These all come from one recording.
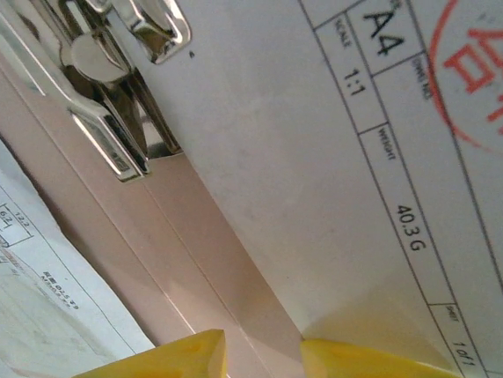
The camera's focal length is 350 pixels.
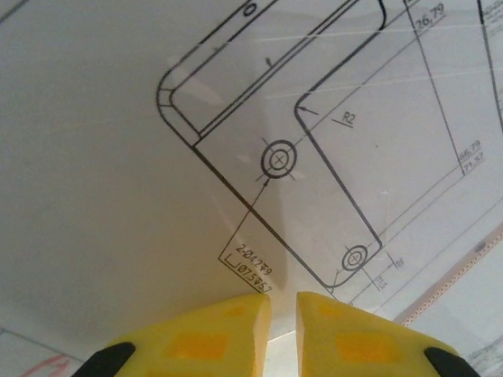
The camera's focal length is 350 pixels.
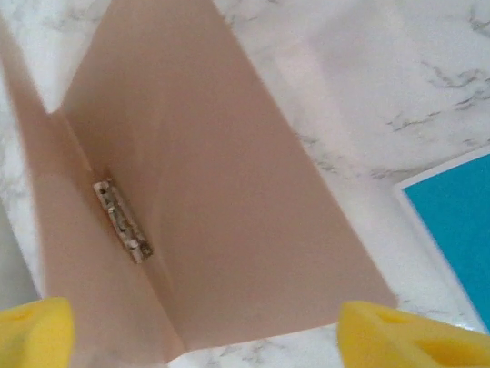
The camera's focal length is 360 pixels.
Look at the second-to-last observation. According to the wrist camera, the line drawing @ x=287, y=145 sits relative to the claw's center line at 45 millimeters up.
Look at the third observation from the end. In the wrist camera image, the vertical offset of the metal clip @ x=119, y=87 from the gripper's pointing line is 66 millimeters up.
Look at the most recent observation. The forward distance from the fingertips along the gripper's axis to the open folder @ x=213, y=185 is 187 millimeters.
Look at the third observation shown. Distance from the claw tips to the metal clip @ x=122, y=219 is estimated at 286 millimeters.
